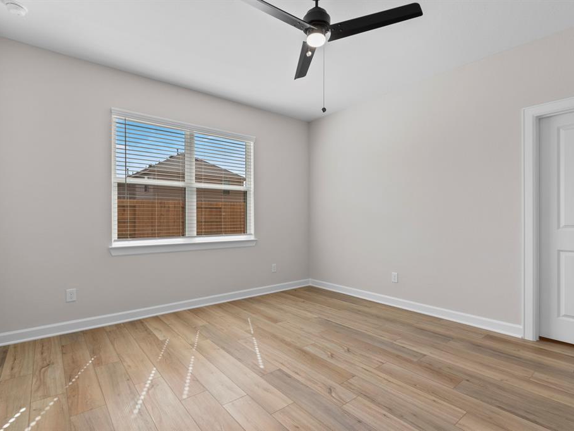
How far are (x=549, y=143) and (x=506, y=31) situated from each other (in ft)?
3.33

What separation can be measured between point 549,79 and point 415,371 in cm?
265

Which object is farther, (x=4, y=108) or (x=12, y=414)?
(x=4, y=108)

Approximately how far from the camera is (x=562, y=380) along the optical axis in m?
2.08

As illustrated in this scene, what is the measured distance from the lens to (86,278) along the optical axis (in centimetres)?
298

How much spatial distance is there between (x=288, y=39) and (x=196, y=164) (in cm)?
184

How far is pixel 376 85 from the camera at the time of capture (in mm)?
3629

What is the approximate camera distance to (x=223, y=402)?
5.94 ft

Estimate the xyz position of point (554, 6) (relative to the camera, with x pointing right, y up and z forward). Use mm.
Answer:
(1926, 1510, 2276)

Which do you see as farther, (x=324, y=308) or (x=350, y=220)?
(x=350, y=220)

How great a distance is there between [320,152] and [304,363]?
10.6 ft

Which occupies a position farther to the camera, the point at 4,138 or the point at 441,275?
the point at 441,275

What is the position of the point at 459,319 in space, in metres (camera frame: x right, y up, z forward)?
(1.76, -1.06, 3.21)

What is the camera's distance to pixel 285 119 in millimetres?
4688

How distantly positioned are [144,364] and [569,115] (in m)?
3.93

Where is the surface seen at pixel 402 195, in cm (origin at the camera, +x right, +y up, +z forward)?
(138, 24, 374)

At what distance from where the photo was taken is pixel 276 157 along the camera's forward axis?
4.56 m

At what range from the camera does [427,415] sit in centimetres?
170

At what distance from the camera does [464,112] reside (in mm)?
3177

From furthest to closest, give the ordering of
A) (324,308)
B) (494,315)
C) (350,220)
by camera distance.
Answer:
(350,220) → (324,308) → (494,315)

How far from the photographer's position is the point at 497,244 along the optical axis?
2.97 metres

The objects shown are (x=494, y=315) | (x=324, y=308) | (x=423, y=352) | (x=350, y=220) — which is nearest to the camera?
(x=423, y=352)

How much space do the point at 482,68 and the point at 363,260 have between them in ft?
8.12
